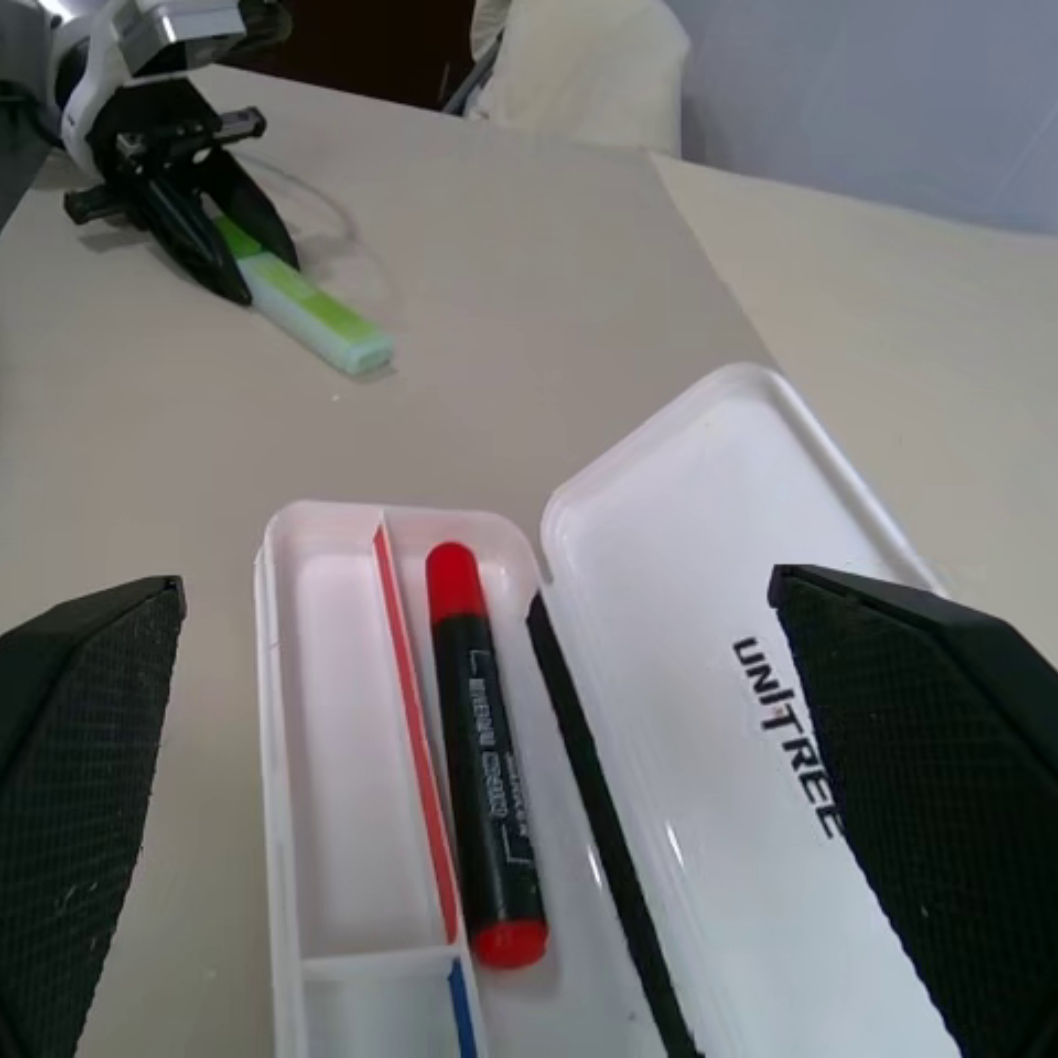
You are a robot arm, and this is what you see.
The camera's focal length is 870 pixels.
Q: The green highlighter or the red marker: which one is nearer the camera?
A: red marker
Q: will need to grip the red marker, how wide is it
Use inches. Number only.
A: 0.7
